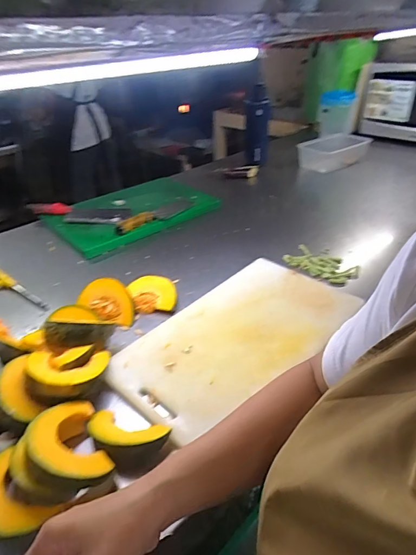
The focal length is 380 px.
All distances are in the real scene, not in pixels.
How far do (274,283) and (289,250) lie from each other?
242mm

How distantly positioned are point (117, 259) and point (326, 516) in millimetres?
795

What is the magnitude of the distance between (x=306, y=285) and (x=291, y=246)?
0.257 meters

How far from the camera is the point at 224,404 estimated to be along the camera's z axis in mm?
551

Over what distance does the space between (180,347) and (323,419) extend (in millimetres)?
400

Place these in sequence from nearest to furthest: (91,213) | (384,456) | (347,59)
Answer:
(384,456)
(91,213)
(347,59)

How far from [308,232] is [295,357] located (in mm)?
559

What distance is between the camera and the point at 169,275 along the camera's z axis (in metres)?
0.868

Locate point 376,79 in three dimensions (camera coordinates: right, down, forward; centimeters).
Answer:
(78.9, -92.5, 177.7)

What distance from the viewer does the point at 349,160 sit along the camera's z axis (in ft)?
5.082

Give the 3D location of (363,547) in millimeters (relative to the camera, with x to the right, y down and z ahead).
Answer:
(78, 136, 191)

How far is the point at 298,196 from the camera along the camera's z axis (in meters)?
1.348

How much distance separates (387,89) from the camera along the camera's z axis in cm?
175.8

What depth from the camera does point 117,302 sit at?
741 millimetres

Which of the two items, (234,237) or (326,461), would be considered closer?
(326,461)

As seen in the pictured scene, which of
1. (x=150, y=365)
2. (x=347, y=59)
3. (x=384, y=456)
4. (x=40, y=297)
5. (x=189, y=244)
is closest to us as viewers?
(x=384, y=456)

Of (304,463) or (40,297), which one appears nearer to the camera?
(304,463)

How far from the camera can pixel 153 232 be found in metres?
1.045

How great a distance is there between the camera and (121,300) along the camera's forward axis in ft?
2.448

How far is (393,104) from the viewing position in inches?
68.74

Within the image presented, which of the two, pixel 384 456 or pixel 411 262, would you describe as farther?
pixel 411 262

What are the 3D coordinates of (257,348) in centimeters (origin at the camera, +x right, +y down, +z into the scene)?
(8.3, 12.1, 64.3)

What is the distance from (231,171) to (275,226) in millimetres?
479
